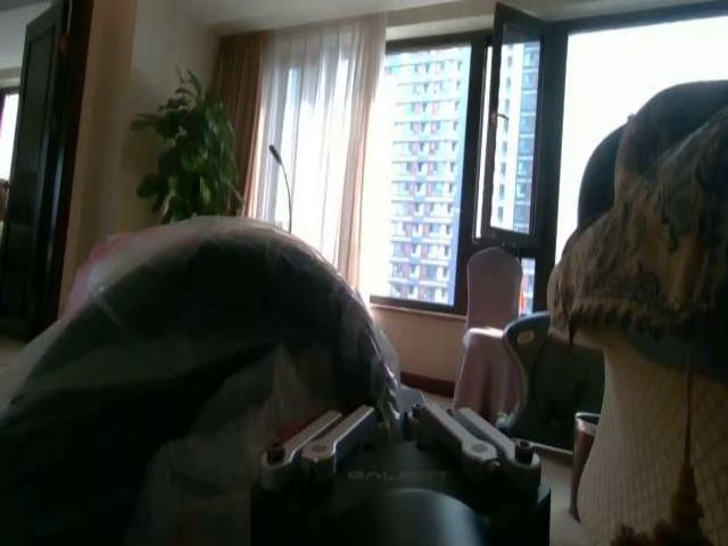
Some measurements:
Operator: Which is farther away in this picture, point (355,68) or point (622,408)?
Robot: point (355,68)
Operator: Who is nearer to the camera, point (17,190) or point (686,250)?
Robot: point (686,250)
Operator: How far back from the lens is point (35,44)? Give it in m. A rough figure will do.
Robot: 3.0 meters
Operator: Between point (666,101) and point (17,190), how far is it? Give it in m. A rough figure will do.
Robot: 4.1 meters
